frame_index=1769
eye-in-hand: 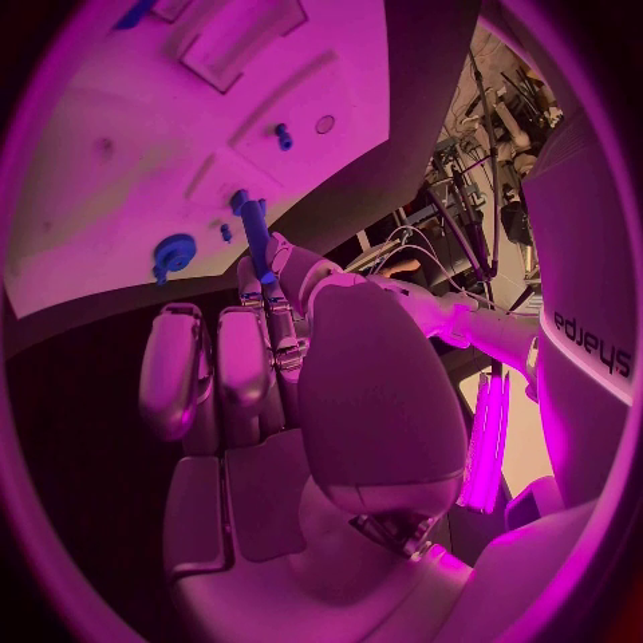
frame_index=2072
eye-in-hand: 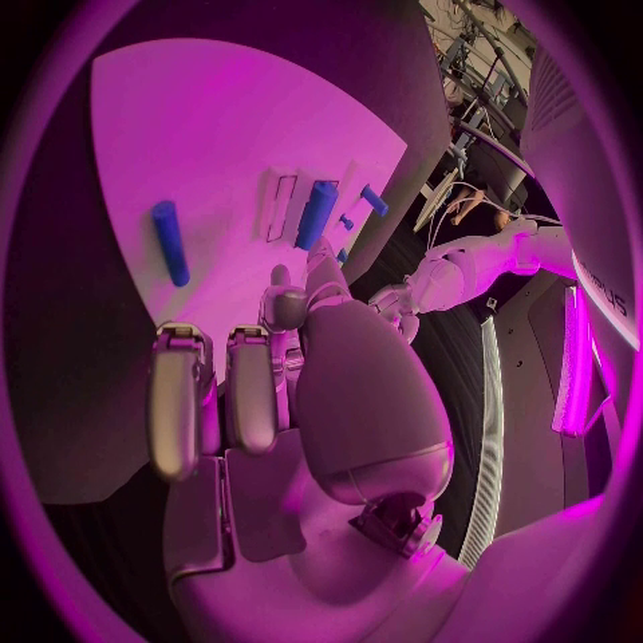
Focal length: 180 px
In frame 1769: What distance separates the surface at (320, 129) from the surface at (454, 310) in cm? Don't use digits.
forty-two centimetres
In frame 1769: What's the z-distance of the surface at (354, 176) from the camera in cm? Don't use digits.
twenty-nine centimetres
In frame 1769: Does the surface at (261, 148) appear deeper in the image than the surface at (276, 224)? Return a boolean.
false
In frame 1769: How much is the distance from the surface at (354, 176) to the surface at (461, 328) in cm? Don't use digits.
thirty-seven centimetres
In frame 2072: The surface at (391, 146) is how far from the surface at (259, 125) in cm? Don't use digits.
twenty-three centimetres
